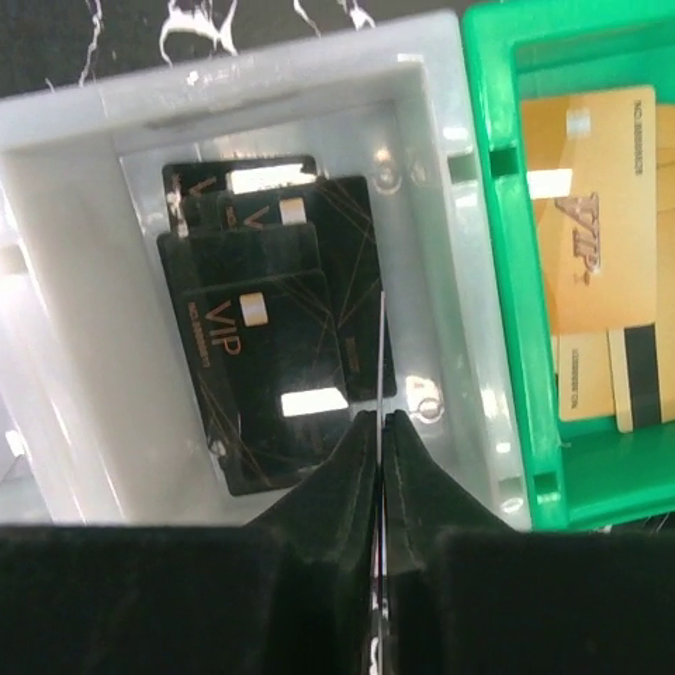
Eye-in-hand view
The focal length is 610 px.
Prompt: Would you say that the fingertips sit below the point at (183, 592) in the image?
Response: no

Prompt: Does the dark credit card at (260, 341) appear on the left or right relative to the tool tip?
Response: left

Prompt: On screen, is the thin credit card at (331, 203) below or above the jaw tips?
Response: above

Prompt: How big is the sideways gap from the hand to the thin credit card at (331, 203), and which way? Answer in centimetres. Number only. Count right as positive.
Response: -1.1

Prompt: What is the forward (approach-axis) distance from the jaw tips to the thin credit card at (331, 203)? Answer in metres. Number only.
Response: 0.095

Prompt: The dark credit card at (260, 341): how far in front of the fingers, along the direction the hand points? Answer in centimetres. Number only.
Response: 6.5

